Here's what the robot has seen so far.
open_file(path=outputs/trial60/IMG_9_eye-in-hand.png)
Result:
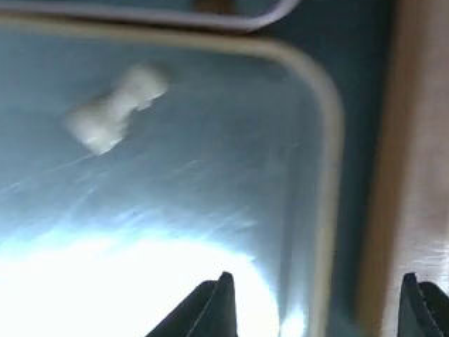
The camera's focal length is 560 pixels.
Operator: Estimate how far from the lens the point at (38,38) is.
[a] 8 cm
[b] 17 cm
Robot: [b]
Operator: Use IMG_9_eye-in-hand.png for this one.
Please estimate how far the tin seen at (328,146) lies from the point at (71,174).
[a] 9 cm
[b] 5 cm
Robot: [a]
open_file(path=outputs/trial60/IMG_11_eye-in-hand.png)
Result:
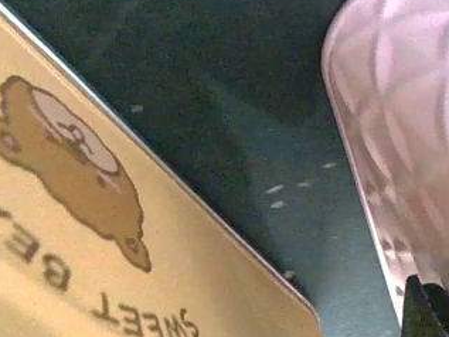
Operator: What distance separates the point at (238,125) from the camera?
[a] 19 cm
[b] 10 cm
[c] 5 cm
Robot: [b]
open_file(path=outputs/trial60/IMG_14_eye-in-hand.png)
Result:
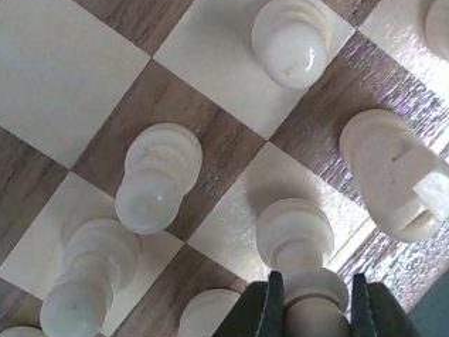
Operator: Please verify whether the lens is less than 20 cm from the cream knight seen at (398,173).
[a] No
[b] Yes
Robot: [b]
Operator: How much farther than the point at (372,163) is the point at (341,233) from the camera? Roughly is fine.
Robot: 3 cm
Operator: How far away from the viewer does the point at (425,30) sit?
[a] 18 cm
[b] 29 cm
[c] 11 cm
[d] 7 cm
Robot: [c]
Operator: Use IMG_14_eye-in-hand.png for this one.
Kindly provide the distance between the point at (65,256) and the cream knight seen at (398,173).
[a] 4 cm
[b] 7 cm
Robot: [b]
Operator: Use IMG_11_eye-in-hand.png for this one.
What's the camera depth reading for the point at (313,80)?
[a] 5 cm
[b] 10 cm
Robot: [b]
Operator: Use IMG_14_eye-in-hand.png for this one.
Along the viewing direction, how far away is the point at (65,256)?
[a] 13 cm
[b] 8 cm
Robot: [a]
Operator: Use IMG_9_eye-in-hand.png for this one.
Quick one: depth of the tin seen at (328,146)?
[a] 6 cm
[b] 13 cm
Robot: [b]
